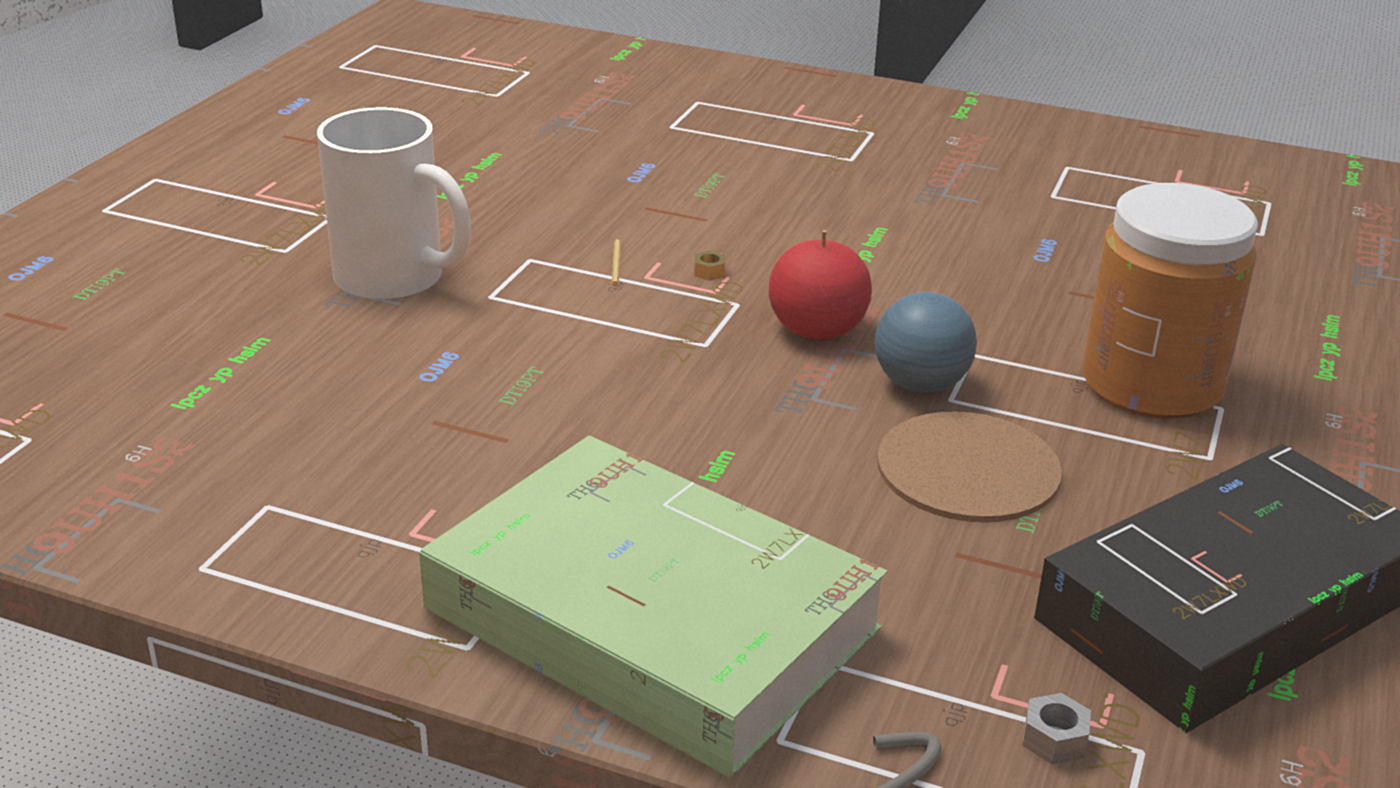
quick check: the box at [1226, 584] or the ball at [925, 342] closer to cam?
a: the ball b: the box
b: the box
Range to the mug at [386, 203]?
a: 50 centimeters b: 96 centimeters
b: 96 centimeters
What's the distance between the box at [1226, 584] and the mug at [386, 203]?
a: 98 centimeters b: 52 centimeters
b: 52 centimeters
Hey, how wide's the ball at [925, 342]?
a: 6 centimeters b: 4 centimeters c: 8 centimeters
a: 6 centimeters
